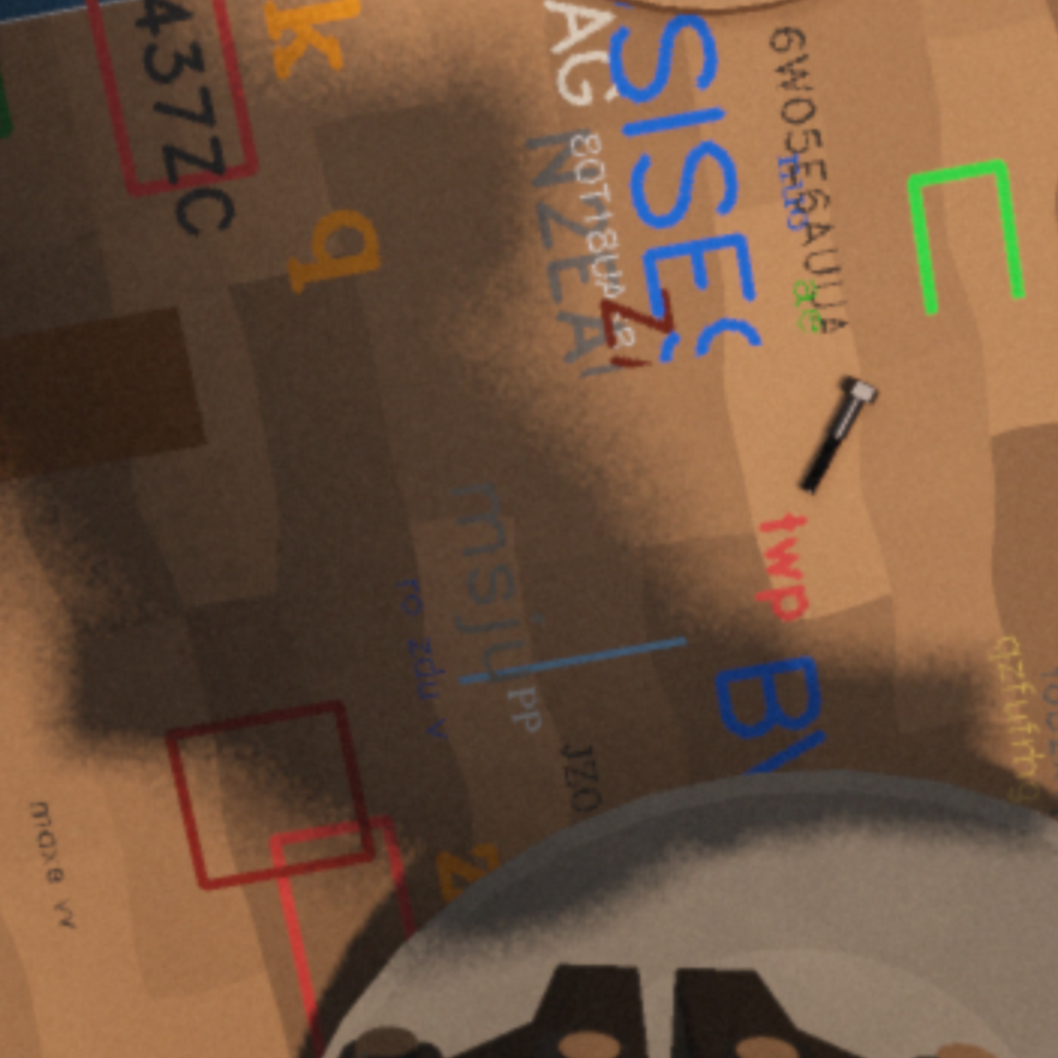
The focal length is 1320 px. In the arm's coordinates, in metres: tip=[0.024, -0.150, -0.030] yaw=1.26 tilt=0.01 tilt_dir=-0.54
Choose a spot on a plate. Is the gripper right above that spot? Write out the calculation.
Plate: at (921, 966)
Going straight down, the gripper lands at: (626, 828)
Error right in the picture ≈ 0.046 m
Error up in the picture ≈ -0.026 m
Picture right, in the arm's axes = (cos(yaw), sin(yaw)) = (cos(1.26), sin(1.26)) = (0.306, 0.952)
Picture up, in the arm's axes = (-sin(yaw), cos(yaw)) = (-0.952, 0.306)
Move = error right * picture right + error up * picture up = 0.046 * (0.306, 0.952) + (-0.026) * (-0.952, 0.306) = (0.039, 0.036) m
Target = tip + move = (0.024, -0.150) + (0.039, 0.036) = (0.063, -0.114) m
Length of the move = sqrt(0.039^2 + 0.036^2) = 0.053 m
Lined up (within 0.02 m)? 0.053 >= 0.02, so no
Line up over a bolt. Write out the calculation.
Bolt: at (840, 428)
Going straight down, the gripper lands at: (626, 828)
Error right in the picture ≈ 0.029 m
Error up in the picture ≈ 0.054 m
Picture right, in the arm's axes = (cos(yaw), sin(yaw)) = (cos(1.26), sin(1.26)) = (0.306, 0.952)
Picture up, in the arm's axes = (-sin(yaw), cos(yaw)) = (-0.952, 0.306)
Move = error right * picture right + error up * picture up = 0.029 * (0.306, 0.952) + 0.054 * (-0.952, 0.306) = (-0.043, 0.044) m
Target = tip + move = (0.024, -0.150) + (-0.043, 0.044) = (-0.019, -0.106) m
Length of the move = sqrt((-0.043)^2 + 0.044^2) = 0.062 m
Lined up already (within 0.02 m)? 0.062 >= 0.02, so no
